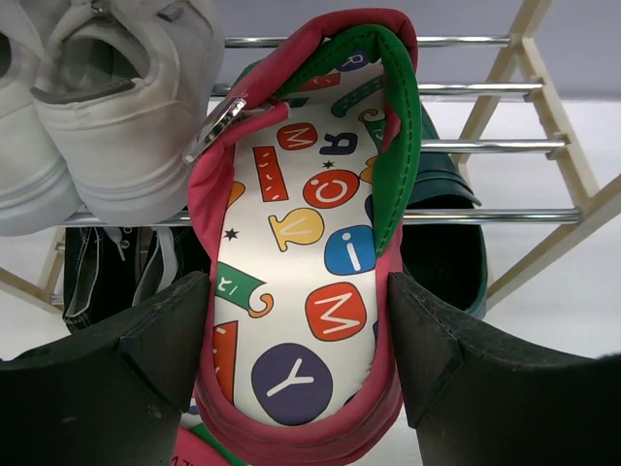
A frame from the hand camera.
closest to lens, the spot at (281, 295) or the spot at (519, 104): spot at (281, 295)
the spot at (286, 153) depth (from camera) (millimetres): 164
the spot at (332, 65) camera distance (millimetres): 169
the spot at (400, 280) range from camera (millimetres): 131
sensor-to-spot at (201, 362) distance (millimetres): 130
